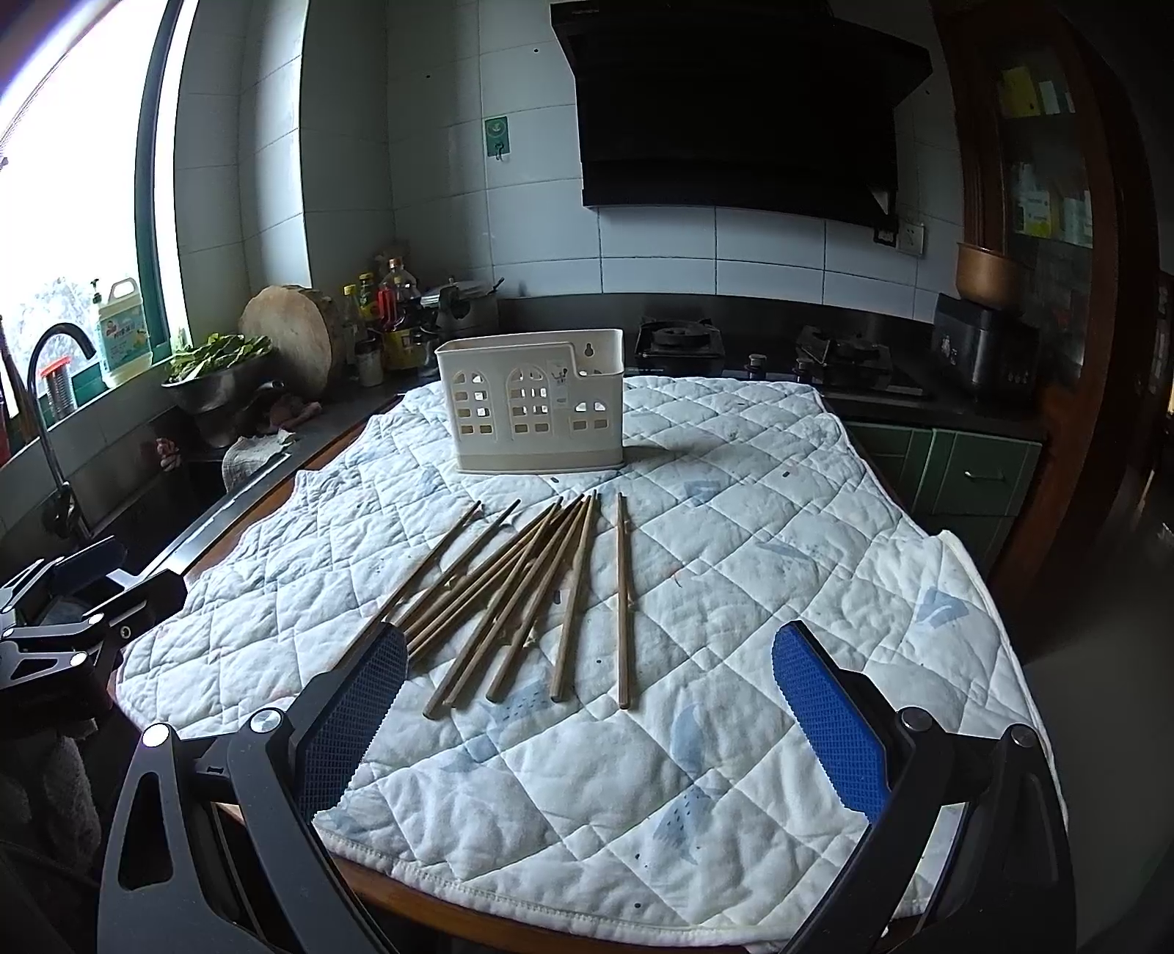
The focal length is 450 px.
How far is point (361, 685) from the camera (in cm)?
8.0
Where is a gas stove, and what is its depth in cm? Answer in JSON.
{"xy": [777, 356], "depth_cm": 101.3}
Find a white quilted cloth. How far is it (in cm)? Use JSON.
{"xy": [771, 557], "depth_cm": 34.8}
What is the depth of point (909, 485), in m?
0.80
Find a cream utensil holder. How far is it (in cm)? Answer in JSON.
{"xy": [535, 400], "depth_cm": 45.1}
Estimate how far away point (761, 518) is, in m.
0.40
